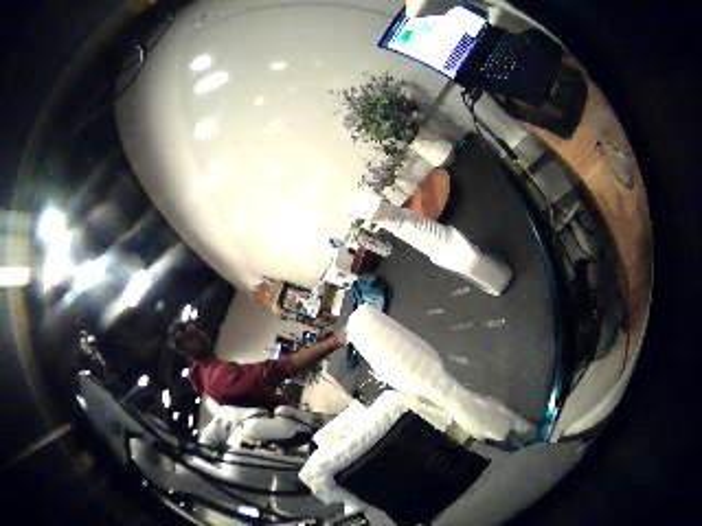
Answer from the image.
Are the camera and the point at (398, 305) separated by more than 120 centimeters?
No.
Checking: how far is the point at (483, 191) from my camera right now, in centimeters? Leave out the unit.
30.7
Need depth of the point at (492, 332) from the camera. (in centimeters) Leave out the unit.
20.1
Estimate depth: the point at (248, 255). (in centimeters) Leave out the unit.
215.3
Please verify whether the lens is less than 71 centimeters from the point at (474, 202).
Yes.
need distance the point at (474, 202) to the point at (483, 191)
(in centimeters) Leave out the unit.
3.6
